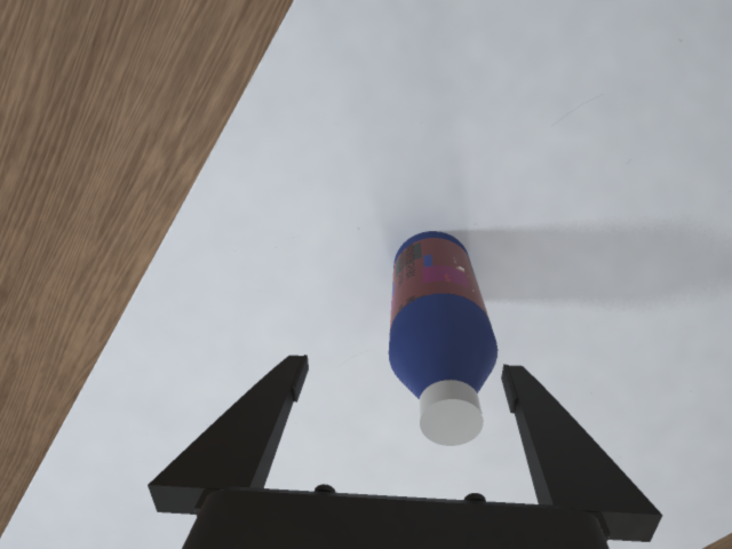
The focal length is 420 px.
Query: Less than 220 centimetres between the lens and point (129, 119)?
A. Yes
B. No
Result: A
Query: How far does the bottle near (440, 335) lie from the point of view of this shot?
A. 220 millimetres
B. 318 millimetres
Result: A
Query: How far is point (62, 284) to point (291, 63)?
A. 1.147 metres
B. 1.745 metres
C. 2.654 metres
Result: A
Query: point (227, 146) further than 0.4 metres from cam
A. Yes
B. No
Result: B
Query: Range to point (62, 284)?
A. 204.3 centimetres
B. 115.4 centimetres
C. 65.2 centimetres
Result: B
